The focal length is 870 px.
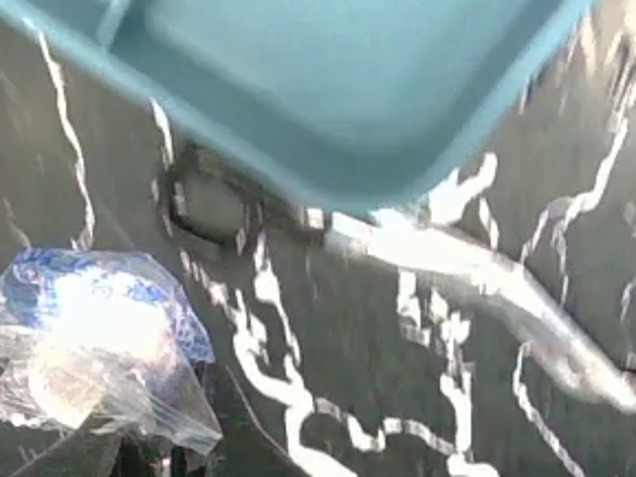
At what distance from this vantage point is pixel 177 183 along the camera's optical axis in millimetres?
235

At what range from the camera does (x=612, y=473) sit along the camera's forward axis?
0.259m

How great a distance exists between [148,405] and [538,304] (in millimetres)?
141

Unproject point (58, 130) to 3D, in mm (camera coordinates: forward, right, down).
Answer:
(233, -71, -30)

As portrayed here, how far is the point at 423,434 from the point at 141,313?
0.487ft

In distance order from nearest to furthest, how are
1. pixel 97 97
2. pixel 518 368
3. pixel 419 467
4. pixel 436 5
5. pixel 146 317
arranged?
pixel 146 317 → pixel 436 5 → pixel 97 97 → pixel 518 368 → pixel 419 467

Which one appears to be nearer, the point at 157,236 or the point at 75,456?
the point at 75,456

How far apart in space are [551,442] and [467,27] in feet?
0.413

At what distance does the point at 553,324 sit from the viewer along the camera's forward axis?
0.768 feet

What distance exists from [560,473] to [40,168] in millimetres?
176

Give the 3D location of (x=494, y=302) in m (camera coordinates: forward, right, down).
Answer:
(0.235, 0.046, 0.017)

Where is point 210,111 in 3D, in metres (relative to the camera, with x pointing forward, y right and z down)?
(0.196, -0.025, -0.029)

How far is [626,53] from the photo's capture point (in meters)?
0.202

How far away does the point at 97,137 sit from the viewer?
232 mm

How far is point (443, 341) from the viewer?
0.808ft

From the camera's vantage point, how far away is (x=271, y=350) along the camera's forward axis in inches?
10.15

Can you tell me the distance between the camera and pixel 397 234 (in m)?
0.230

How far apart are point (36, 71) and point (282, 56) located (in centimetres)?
6.9

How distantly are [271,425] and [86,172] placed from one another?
98mm

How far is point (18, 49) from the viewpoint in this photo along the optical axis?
0.223 metres

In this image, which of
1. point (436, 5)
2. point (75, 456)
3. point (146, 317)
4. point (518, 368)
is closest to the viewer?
point (75, 456)

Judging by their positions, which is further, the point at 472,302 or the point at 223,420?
the point at 472,302

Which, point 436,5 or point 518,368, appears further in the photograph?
point 518,368
